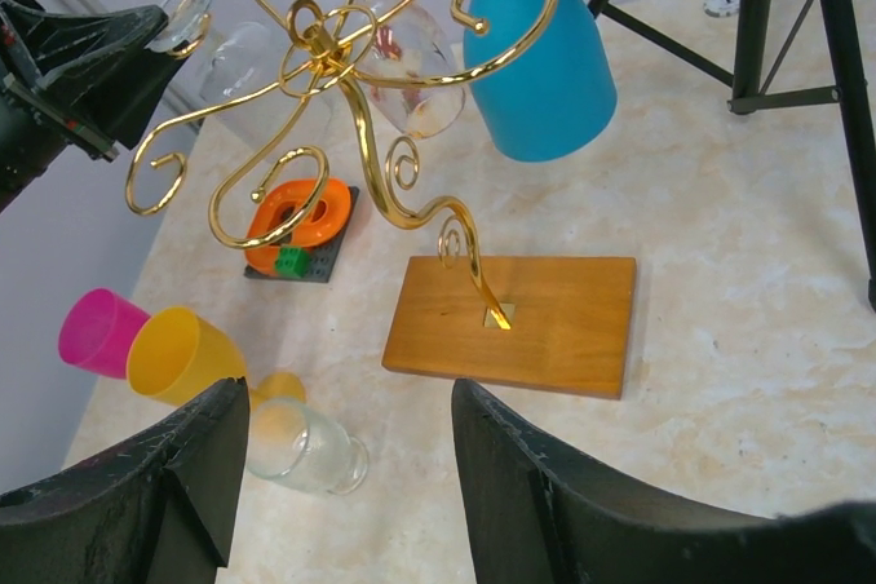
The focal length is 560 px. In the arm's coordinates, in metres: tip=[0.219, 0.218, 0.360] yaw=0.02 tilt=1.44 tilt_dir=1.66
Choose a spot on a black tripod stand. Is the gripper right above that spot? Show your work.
Black tripod stand: pixel (845, 93)
Spot straight below the gripper: (579, 559)
Offset right in the image ≈ 0.220 m
Offset up in the image ≈ 0.218 m
Image right, in the arm's axes = (cos(yaw), sin(yaw)) = (cos(0.02), sin(0.02)) = (1.000, 0.020)
Image up, in the arm's axes = (-sin(yaw), cos(yaw)) = (-0.020, 1.000)
Move = offset right · image right + offset up · image up = 0.220 · (1.000, 0.020) + 0.218 · (-0.020, 1.000) = (0.216, 0.222) m
New position = tip + move = (0.219, 0.218) + (0.216, 0.222) = (0.435, 0.440) m
Length of the move = √(0.216² + 0.222²) = 0.310 m
Lined up (within 0.02 m)? 0.310 ≥ 0.02, so no
